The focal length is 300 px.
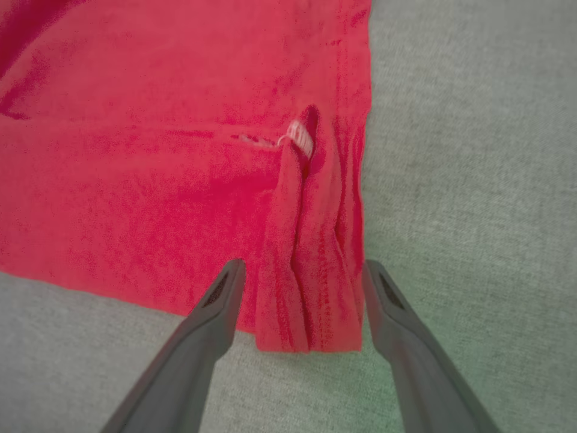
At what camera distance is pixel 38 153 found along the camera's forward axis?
173 mm

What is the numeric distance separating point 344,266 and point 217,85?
119 millimetres

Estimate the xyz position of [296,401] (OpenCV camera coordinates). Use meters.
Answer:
(0.004, 0.088, 0.139)

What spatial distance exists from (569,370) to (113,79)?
277mm

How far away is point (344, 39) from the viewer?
0.165 meters

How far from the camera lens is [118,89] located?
177 millimetres

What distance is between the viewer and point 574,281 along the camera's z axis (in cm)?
12.2

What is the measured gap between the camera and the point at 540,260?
0.126 meters

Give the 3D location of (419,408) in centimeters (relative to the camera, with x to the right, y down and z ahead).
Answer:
(2.8, 4.1, 6.2)

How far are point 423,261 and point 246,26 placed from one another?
15.9 cm

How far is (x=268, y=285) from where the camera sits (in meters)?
0.133

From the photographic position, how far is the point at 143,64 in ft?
0.588

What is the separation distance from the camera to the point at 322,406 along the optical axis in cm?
13.7

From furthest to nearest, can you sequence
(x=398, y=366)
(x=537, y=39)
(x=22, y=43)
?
(x=22, y=43) → (x=537, y=39) → (x=398, y=366)

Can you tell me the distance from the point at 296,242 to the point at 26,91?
0.668 feet

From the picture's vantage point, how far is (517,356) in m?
0.121

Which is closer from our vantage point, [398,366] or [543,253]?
[398,366]

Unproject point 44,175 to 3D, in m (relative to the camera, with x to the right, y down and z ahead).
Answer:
(-0.140, -0.024, 0.171)

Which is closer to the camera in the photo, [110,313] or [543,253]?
[543,253]

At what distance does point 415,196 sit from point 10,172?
0.751 feet

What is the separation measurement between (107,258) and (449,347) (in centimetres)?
17.3

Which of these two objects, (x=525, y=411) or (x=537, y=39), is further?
(x=537, y=39)

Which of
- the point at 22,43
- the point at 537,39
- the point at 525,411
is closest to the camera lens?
the point at 525,411
